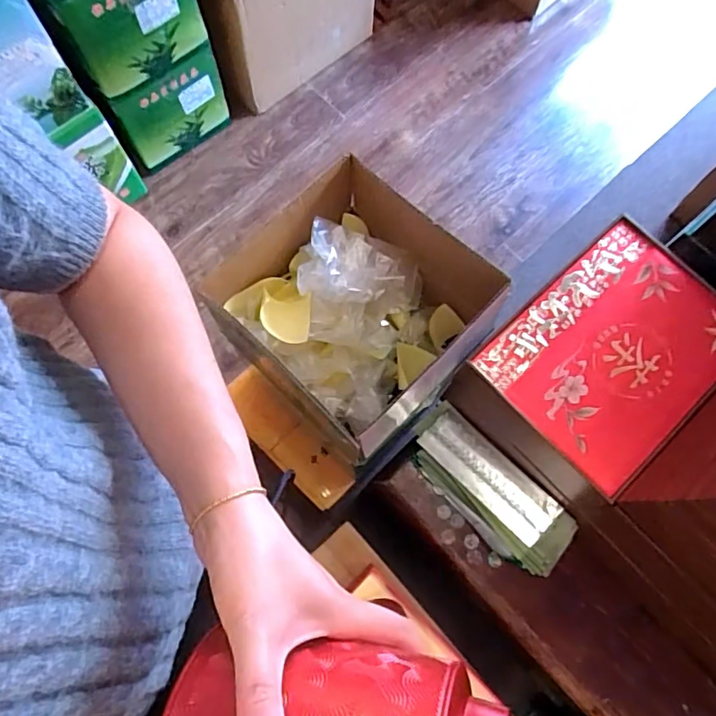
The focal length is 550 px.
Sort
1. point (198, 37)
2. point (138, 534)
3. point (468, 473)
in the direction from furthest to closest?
point (198, 37)
point (468, 473)
point (138, 534)

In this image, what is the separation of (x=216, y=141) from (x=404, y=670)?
1.56 m

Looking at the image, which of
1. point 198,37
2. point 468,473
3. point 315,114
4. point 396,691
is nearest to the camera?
point 396,691

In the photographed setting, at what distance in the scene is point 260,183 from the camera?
149.8 centimetres

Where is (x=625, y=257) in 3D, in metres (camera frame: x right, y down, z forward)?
(0.387, -0.146, 0.796)

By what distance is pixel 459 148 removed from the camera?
1644 millimetres

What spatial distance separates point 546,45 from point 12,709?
218.6cm

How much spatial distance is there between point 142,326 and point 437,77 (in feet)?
5.49

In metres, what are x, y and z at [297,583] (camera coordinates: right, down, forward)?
(-0.030, 0.113, 0.275)

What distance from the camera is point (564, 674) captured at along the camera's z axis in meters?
0.83

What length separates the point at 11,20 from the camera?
1.01 metres

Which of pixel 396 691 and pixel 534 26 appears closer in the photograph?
pixel 396 691

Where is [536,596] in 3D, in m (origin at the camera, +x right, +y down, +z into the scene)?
(0.279, 0.372, 0.860)

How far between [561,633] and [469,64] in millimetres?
1616

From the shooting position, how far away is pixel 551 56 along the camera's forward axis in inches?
73.24

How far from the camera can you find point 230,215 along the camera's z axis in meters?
1.48

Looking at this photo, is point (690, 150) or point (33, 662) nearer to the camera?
point (33, 662)

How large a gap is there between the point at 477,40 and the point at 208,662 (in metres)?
1.99

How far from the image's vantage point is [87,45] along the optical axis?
115.4cm

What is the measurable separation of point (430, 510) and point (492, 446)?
0.481 ft

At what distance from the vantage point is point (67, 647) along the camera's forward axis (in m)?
0.25

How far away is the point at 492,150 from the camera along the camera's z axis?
1649 millimetres

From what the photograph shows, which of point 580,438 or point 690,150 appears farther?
point 690,150
